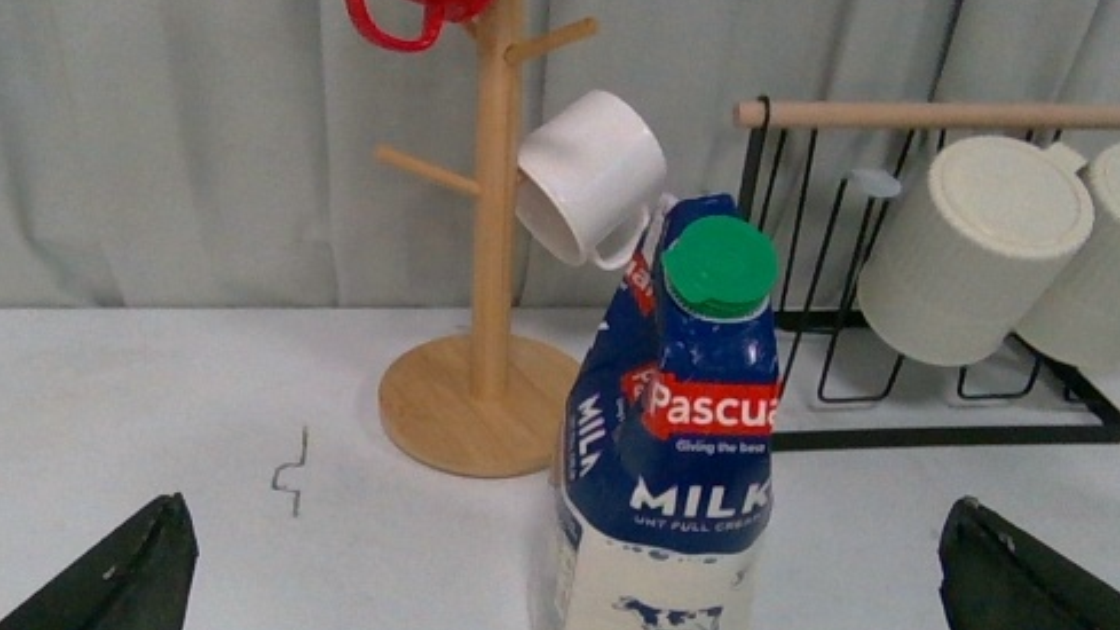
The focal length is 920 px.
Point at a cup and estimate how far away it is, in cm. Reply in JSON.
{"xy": [592, 166], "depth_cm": 45.6}
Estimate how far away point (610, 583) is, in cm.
30.8
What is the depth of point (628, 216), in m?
0.491
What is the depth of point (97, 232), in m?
0.578
